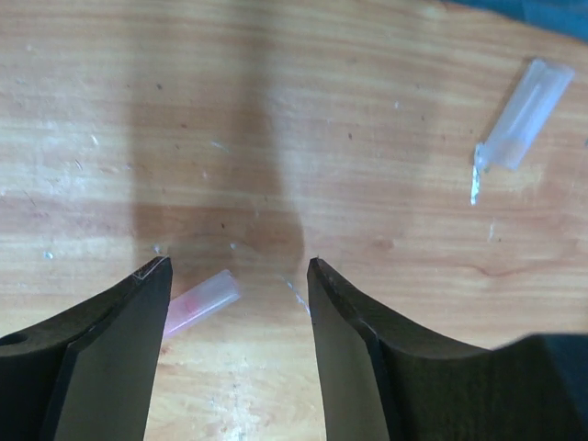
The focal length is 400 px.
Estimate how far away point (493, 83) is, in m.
0.149
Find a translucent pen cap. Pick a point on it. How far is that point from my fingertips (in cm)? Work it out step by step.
Where the fingertips would meet: pixel (239, 270), depth ≈ 14.9 cm
Translucent pen cap: pixel (547, 77), depth ≈ 14.5 cm
Forward = object depth − fingertip depth = 14.5 − 14.9 = -0.4 cm
Right of the fingertips ≈ 11.4 cm
Down from the fingertips ≈ -7.2 cm
Total distance = √(forward² + right² + down²) = √((-0.4)² + 11.4² + (-7.2)²) = 13.5 cm
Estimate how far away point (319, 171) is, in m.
0.151
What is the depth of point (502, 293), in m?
0.187
